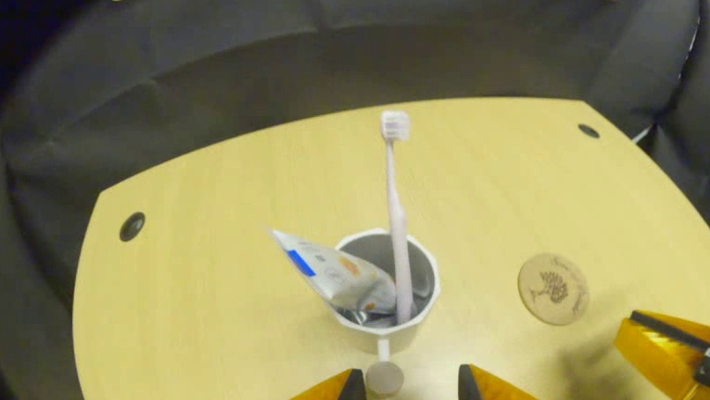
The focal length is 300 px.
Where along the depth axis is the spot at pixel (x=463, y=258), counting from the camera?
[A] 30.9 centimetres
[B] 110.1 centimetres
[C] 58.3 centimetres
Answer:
[A]
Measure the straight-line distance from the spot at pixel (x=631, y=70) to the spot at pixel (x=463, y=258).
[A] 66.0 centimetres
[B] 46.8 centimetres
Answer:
[A]
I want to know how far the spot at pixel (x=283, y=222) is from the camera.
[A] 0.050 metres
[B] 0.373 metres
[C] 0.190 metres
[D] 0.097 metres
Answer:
[B]
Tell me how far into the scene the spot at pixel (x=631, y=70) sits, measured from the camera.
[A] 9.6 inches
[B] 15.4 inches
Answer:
[B]
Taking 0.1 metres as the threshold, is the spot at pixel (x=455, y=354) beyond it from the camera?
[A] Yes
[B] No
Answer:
[A]
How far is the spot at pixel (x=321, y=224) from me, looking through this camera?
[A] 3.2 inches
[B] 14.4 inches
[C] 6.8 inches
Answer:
[B]
